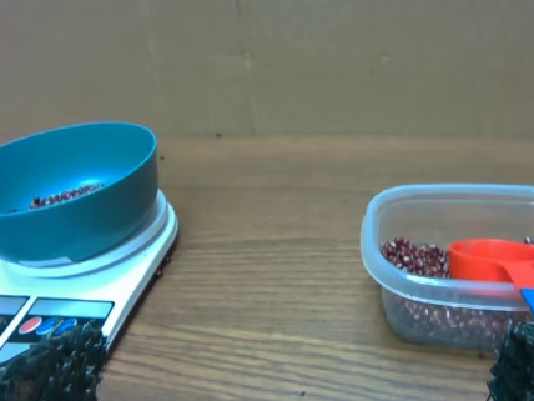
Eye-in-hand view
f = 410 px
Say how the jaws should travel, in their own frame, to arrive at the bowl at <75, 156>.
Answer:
Left by 9.2 inches, down by 2.4 inches, forward by 12.5 inches.
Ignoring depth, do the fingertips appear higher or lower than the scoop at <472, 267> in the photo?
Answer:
Lower.
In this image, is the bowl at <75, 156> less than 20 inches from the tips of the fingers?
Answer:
Yes.
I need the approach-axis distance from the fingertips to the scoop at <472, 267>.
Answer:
6.0 inches.
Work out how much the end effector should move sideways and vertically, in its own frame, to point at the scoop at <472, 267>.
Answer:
Right by 4.3 inches, down by 3.1 inches.
